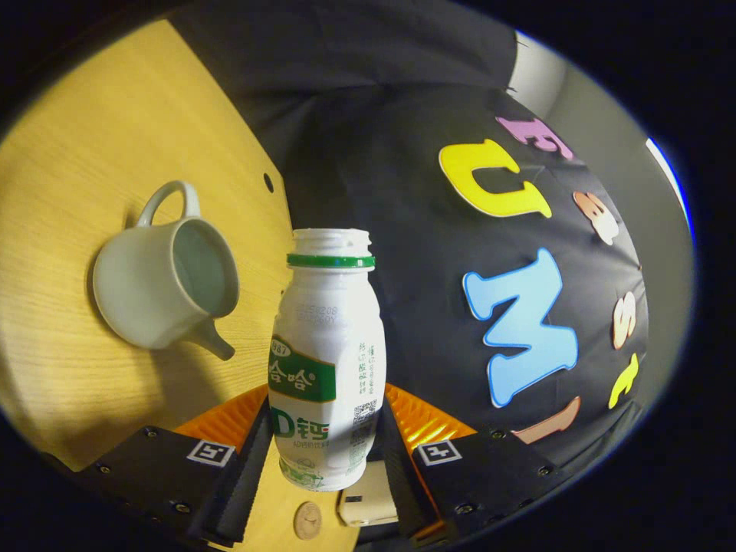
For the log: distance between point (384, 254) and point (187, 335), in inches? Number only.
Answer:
20.0
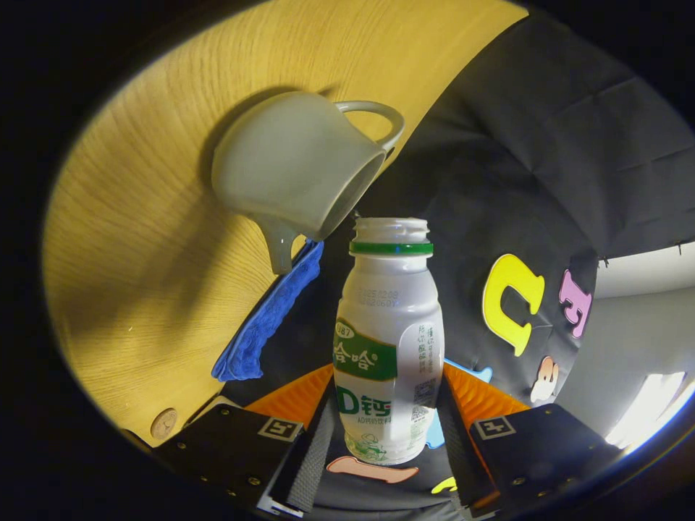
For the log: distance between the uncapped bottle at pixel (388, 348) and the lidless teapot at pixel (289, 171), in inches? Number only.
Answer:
3.3
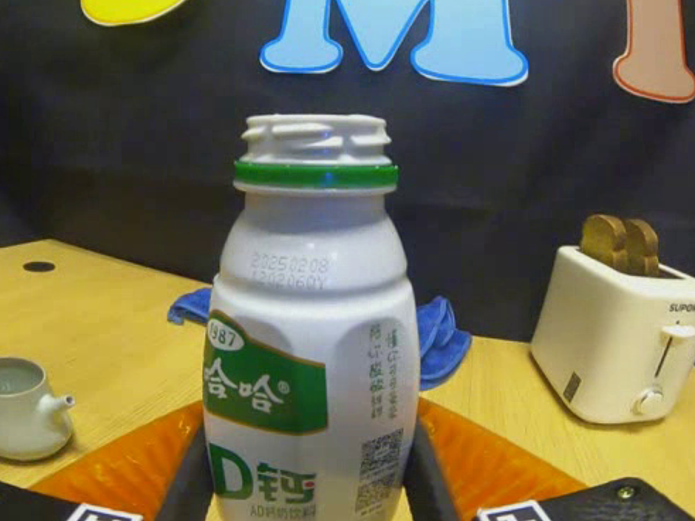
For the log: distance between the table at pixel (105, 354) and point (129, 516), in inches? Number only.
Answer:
15.9
